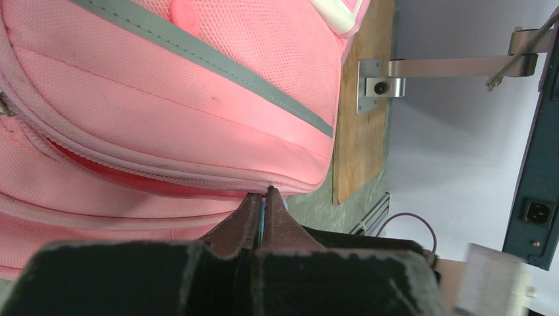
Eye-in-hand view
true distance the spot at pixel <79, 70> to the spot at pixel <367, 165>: 59.8 cm.
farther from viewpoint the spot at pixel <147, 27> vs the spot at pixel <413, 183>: The spot at pixel <413, 183>.
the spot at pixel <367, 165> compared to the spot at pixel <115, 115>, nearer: The spot at pixel <115, 115>.
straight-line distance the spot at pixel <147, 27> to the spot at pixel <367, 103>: 50.6 cm.
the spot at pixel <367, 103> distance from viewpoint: 56.4 cm.
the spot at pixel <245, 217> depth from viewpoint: 9.8 cm.
